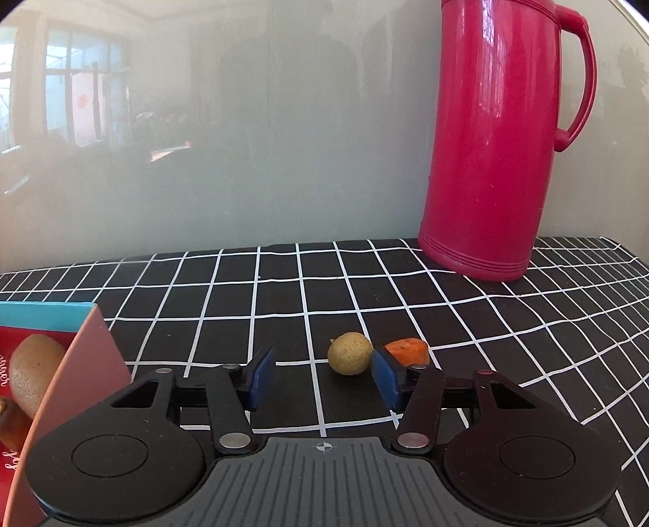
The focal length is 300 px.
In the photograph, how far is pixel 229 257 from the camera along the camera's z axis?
295 mm

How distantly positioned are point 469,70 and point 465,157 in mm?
85

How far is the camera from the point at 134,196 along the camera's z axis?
0.977 feet

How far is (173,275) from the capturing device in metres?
0.263

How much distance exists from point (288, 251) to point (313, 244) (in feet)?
0.100

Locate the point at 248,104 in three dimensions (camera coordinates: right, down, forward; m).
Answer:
(-0.079, -0.183, 0.271)

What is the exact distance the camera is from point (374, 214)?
354 mm

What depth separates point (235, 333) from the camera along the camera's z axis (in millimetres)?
203

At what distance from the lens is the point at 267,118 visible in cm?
28.3

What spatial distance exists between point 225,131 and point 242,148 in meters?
0.027

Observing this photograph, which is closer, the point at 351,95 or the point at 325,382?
the point at 325,382

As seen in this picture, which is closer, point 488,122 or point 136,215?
point 488,122

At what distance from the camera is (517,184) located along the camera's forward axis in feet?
0.748

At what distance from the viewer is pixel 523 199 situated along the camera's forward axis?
234 mm

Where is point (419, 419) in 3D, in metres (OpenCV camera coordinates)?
(0.024, 0.036, 0.069)

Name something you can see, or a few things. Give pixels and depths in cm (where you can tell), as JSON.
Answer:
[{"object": "brown kiwi", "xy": [34, 369]}, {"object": "tabletop", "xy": [405, 292], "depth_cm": 25.0}, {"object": "round yellow-green fruit", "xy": [349, 352], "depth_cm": 16.3}]

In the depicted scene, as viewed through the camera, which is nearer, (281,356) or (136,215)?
(281,356)

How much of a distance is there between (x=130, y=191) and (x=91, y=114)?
0.117m
